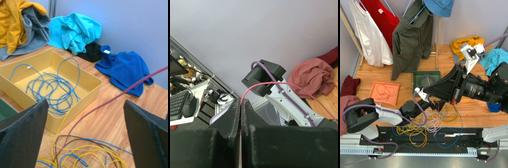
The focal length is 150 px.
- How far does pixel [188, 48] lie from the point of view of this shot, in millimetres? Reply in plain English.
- In camera coordinates, pixel [188, 48] has a depth of 698 mm.
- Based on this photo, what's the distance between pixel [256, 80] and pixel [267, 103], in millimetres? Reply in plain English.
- The estimated distance from pixel [267, 103] to pixel [256, 80] is 527 mm.
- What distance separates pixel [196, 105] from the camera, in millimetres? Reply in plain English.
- In this image, the depth of pixel [196, 105] is roughly 626 mm.
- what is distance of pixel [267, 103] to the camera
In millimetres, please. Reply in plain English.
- Measured from the camera, pixel [267, 103] is 921 mm away.
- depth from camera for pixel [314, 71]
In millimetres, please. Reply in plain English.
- Pixel [314, 71] sits 757 mm from the camera.
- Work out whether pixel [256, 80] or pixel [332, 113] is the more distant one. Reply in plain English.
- In this photo, of pixel [256, 80] and pixel [332, 113], the more distant one is pixel [332, 113].
